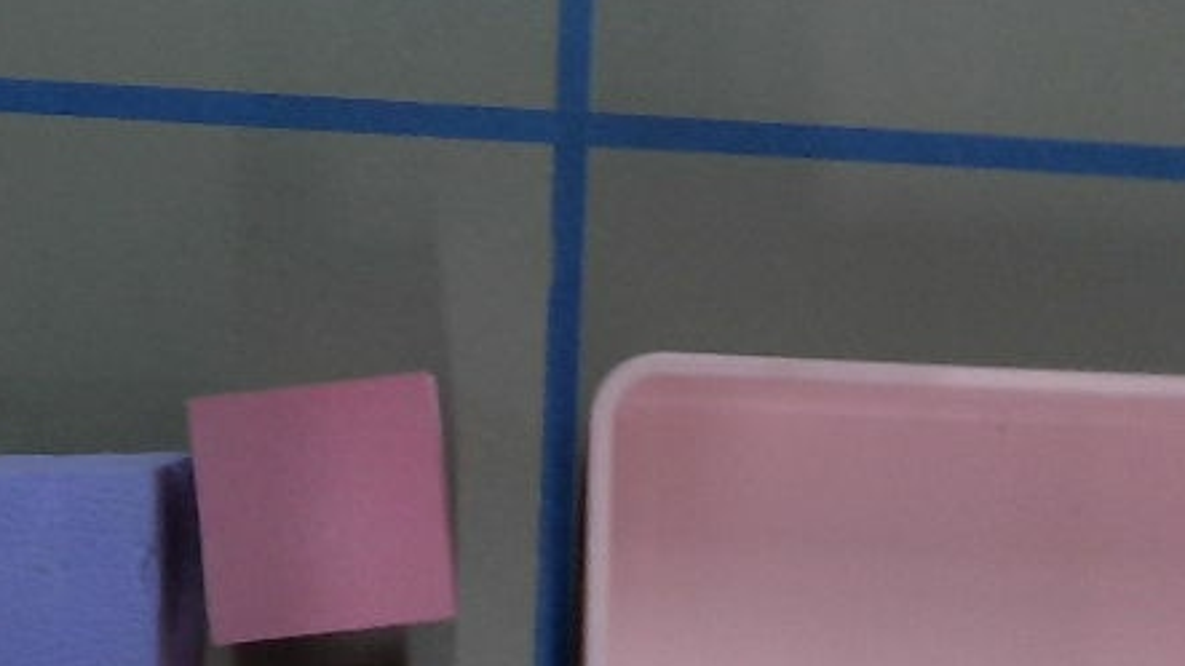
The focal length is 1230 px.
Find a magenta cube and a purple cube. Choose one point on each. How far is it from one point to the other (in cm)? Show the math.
Magenta cube: pixel (316, 477), depth ≈ 28.0 cm
Purple cube: pixel (57, 603), depth ≈ 27.6 cm
Offset across the image ≈ 6.4 cm
Depth offset = 28.0 − 27.6 = 0.4 cm
Total distance = √(offset across the image² + depth offset²) = √(6.4² + 0.4²) = 6.4 cm
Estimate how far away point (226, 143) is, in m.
0.359
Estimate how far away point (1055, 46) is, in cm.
35.5
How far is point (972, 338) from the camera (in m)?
0.349
